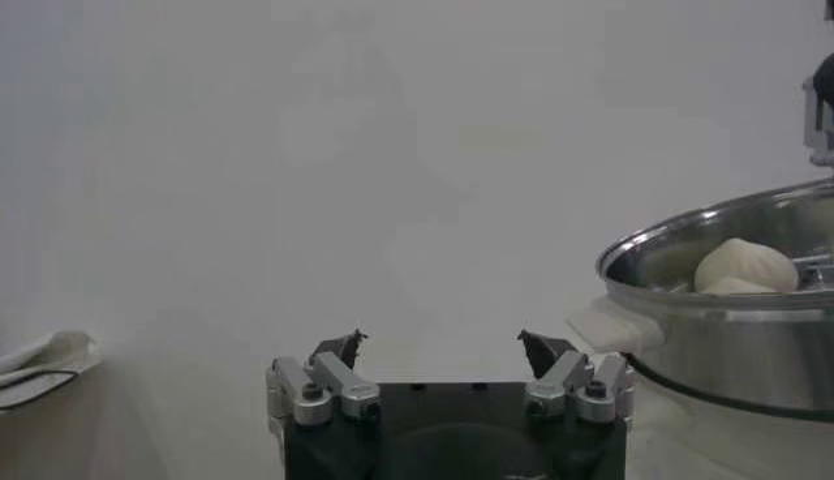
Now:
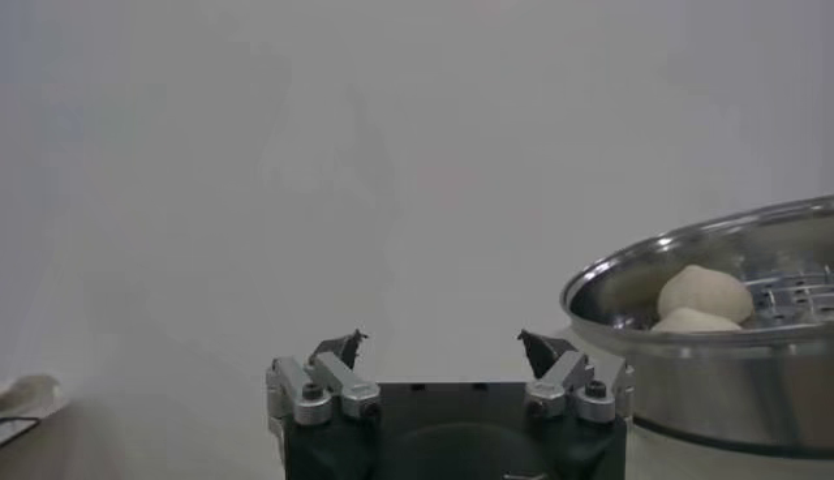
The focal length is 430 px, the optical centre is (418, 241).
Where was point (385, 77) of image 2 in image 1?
[416, 45]
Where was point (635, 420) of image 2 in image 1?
[670, 388]
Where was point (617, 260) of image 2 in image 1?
[656, 231]
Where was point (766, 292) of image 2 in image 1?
[813, 269]
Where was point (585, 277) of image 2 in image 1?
[622, 247]
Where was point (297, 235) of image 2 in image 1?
[324, 203]
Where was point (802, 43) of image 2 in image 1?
out of view
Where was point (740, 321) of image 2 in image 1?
[784, 296]
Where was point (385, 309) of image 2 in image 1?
[409, 281]
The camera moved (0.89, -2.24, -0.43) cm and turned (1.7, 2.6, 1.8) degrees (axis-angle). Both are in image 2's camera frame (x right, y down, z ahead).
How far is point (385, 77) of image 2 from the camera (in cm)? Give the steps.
Match in image 1: (416, 45)
Lens distortion: small
Without the rotation = (416, 45) rotated by (-1.7, -2.6, -1.8) degrees = (391, 60)
Shift in y = 60 − 77 = -17 px
Pixels from centre = 60 − 241 = -181 px
Depth = (focal length × move down − pixels from centre × move ahead) ÷ shift = (430 × (-2.24) − (-181) × (-0.43)) ÷ (-17) = (-963.2 − 77.83) ÷ (-17) = -1041.03 ÷ (-17) = 61.2 cm
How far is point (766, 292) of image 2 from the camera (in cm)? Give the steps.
Match in image 1: (813, 269)
Lens distortion: small
Without the rotation = (813, 269) rotated by (-1.7, -2.6, -1.8) degrees = (780, 269)
Shift in y = 269 − 292 = -23 px
Pixels from centre = 269 − 241 = 28 px
Depth = (focal length × move down − pixels from centre × move ahead) ÷ shift = (430 × (-2.24) − 28 × (-0.43)) ÷ (-23) = (-963.2 − (-12.04)) ÷ (-23) = -951.16 ÷ (-23) = 41.4 cm
